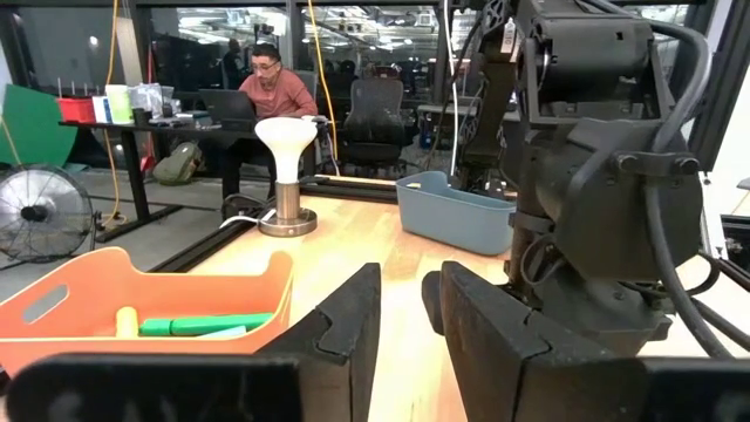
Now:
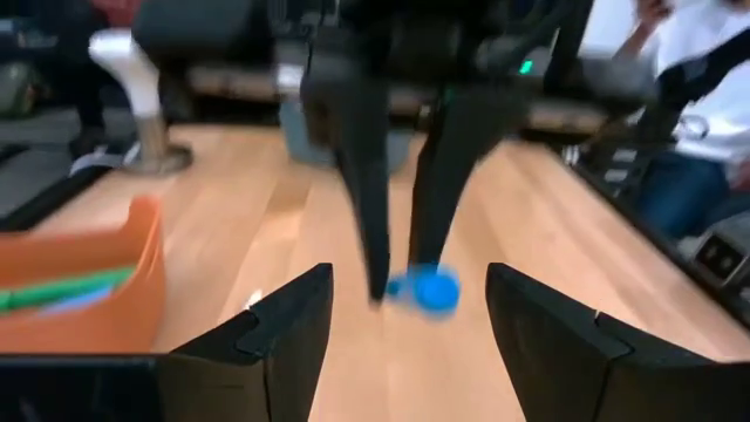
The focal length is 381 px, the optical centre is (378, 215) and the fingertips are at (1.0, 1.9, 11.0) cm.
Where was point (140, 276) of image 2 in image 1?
[277, 317]
